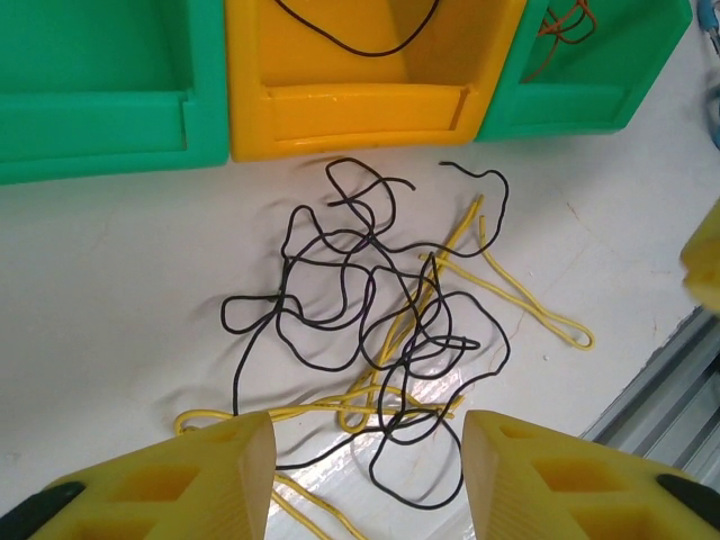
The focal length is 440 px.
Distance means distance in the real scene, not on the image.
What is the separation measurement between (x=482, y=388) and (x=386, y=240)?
0.10 m

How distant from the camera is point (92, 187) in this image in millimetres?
176

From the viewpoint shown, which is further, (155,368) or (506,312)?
(506,312)

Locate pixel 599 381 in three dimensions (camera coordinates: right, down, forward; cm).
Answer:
(15.0, 7.1, 27.6)

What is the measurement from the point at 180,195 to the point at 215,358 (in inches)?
2.81

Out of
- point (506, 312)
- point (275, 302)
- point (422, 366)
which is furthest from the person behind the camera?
point (506, 312)

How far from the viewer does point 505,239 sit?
0.26 m

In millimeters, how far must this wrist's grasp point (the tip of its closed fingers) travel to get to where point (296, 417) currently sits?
112

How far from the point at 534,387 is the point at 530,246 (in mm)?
83

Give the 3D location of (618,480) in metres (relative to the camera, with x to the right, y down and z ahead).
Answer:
(0.037, 0.030, 0.063)

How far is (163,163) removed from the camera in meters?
0.16

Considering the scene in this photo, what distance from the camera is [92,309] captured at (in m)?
0.17

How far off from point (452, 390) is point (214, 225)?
145 millimetres

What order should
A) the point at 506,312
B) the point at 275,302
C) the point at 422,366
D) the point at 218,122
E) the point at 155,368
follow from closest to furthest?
the point at 218,122 < the point at 155,368 < the point at 275,302 < the point at 422,366 < the point at 506,312

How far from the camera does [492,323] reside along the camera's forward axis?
24.8cm

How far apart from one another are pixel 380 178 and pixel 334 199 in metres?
0.03

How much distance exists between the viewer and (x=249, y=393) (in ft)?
0.62

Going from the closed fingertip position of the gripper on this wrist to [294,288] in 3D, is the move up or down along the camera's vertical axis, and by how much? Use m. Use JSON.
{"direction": "up", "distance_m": 0.026}

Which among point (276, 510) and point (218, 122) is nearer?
point (218, 122)

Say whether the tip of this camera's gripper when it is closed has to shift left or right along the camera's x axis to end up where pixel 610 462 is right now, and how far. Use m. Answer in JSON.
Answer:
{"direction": "right", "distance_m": 0.037}

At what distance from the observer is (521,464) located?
67 mm

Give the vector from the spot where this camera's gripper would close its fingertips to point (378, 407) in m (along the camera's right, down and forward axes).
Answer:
(0.007, 0.029, 0.110)

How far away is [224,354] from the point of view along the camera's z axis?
188mm

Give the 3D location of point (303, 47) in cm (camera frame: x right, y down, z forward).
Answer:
(-2.9, -11.0, 21.9)

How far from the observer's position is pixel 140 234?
0.18 meters

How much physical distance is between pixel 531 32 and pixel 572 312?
0.543ft

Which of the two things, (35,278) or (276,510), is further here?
(276,510)
